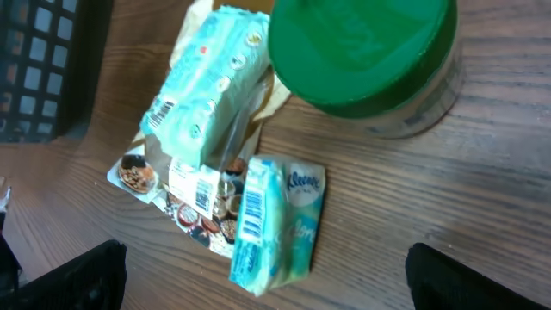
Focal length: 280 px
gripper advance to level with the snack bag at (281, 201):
53 mm
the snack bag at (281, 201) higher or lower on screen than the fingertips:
higher
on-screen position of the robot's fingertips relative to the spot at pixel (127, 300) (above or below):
above
